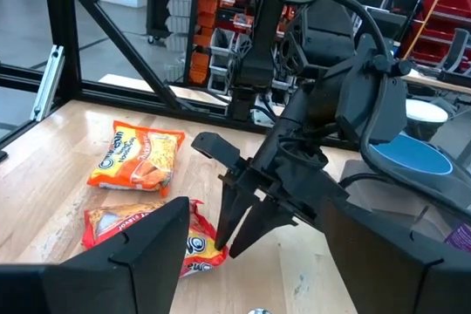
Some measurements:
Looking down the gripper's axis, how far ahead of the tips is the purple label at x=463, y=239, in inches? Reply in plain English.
The purple label at x=463, y=239 lies ahead of the gripper tips, along the gripper axis, by 7.5 in.
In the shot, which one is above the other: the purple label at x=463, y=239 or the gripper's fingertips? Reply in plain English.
The gripper's fingertips appear above the purple label at x=463, y=239 in the shot.
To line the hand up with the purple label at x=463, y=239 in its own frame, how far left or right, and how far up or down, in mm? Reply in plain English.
The sideways and vertical offset from the gripper's axis to the purple label at x=463, y=239 is 280 mm to the right and 158 mm down.
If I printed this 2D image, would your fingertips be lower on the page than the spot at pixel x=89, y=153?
Yes.
